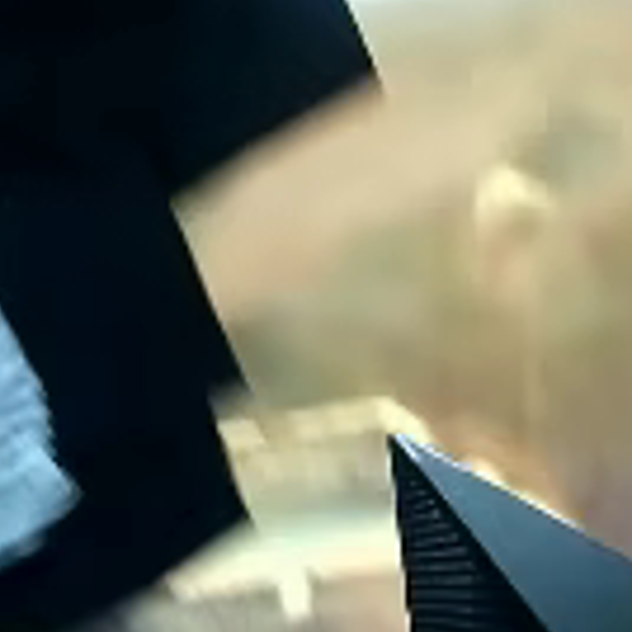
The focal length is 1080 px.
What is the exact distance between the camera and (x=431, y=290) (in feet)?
1.174

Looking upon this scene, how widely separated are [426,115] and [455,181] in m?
0.023

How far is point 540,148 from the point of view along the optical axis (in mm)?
357

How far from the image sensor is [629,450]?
35.4 cm

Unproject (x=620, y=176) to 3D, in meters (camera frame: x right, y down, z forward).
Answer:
(0.094, -0.043, 0.355)

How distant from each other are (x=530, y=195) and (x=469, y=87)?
0.040 meters

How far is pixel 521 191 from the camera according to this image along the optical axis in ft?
1.172

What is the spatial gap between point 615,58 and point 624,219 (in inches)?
1.97

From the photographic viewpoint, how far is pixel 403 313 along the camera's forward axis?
1.173ft

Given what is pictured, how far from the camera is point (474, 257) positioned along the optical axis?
1.174ft

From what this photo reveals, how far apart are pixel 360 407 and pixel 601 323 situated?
80 millimetres

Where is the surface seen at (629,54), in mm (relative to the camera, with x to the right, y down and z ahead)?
(96, -81, 354)

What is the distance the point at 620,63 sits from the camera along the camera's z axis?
0.354m

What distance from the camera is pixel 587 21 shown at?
0.357 m

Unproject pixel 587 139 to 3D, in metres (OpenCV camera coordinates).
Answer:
(0.084, -0.056, 0.356)

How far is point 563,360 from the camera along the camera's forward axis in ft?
1.173

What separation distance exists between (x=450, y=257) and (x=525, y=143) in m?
0.043

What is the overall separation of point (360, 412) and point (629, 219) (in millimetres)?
103
